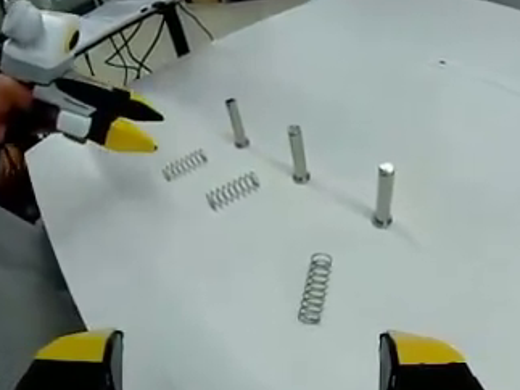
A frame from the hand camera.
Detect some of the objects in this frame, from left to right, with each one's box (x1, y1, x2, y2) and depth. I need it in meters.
metal spring: [163, 148, 208, 180]; 0.389 m
metal spring: [206, 172, 259, 211]; 0.340 m
metal pin: [288, 126, 311, 184]; 0.320 m
metal spring: [298, 253, 332, 324]; 0.240 m
metal pin: [372, 163, 394, 229]; 0.257 m

